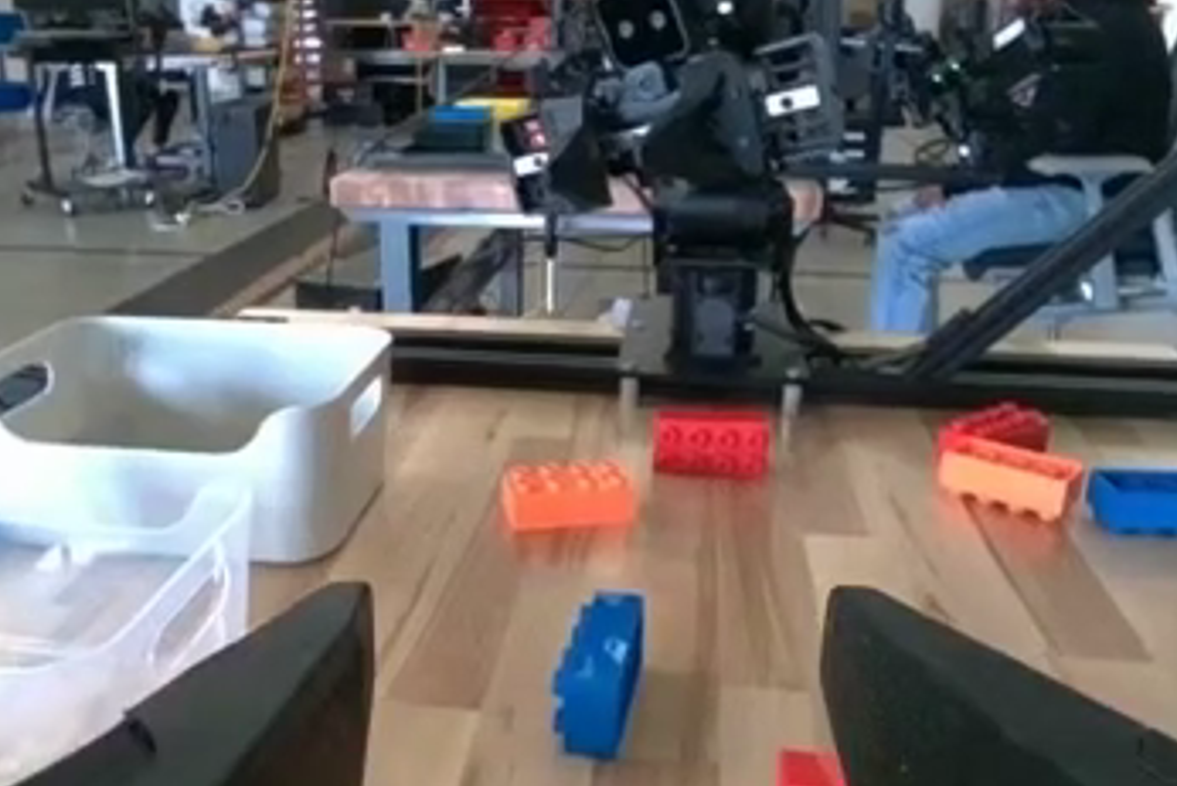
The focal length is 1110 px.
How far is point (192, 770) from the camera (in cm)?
6.7
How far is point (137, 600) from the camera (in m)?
0.48
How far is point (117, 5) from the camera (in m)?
4.34
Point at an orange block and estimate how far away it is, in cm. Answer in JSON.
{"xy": [1022, 478], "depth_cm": 56.1}
